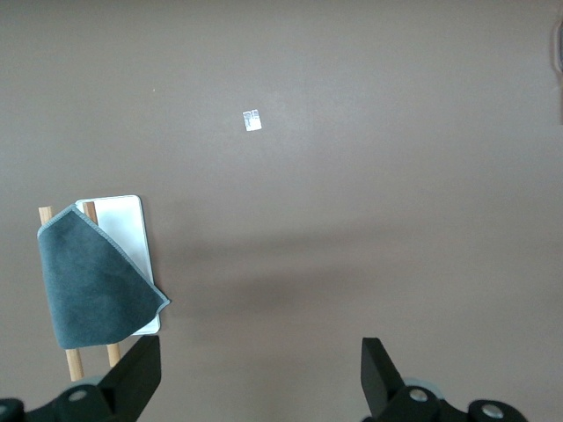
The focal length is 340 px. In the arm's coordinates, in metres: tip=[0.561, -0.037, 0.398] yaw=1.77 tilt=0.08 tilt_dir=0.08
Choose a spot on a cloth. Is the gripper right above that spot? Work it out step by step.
Cloth: at (102, 299)
Spot straight below the gripper: (280, 211)
Error right in the picture ≈ -0.246 m
Error up in the picture ≈ -0.099 m
Picture right, in the arm's axes = (cos(yaw), sin(yaw)) = (cos(1.77), sin(1.77)) = (-0.198, 0.980)
Picture up, in the arm's axes = (-sin(yaw), cos(yaw)) = (-0.980, -0.198)
Move = error right * picture right + error up * picture up = -0.246 * (-0.198, 0.980) + (-0.099) * (-0.980, -0.198) = (0.146, -0.221) m
Target = tip + move = (0.561, -0.037) + (0.146, -0.221) = (0.707, -0.258) m
Distance to move = sqrt(0.146^2 + (-0.221)^2) = 0.265 m
Lined up (within 0.02 m)? 0.265 >= 0.02, so no
